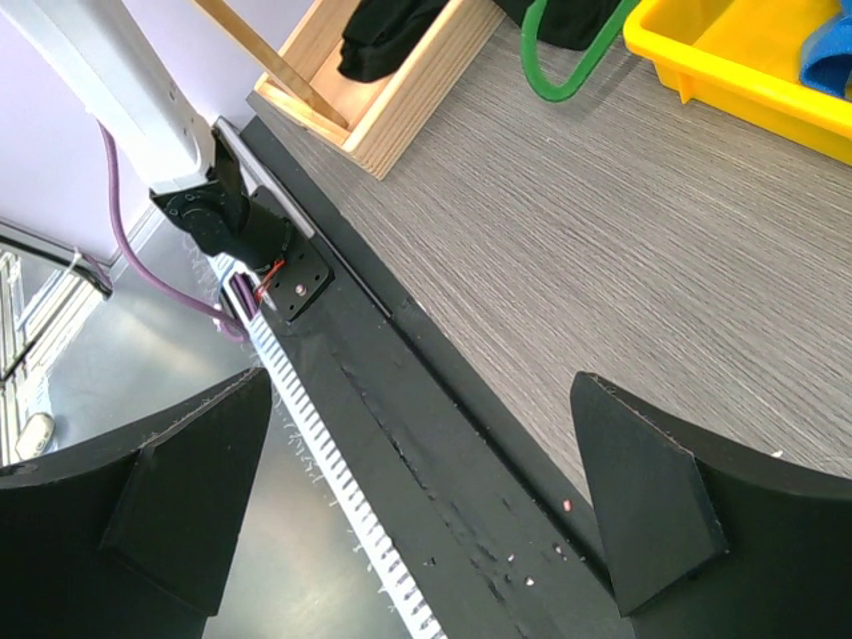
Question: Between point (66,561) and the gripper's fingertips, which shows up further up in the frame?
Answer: The gripper's fingertips are further up in the frame.

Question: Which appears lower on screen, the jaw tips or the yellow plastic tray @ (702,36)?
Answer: The jaw tips are lower in the image.

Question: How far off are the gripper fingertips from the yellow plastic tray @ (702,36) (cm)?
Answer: The gap is 38.6 centimeters.

